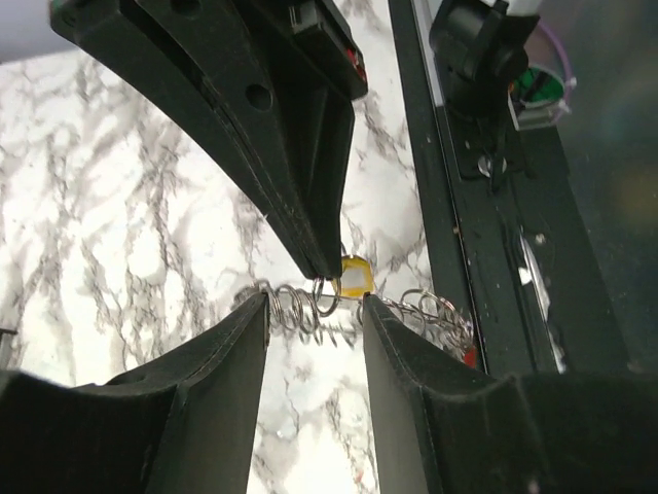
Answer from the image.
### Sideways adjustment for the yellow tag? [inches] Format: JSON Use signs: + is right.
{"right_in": 0.7}

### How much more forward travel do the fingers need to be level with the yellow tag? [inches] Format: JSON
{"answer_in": 1.3}

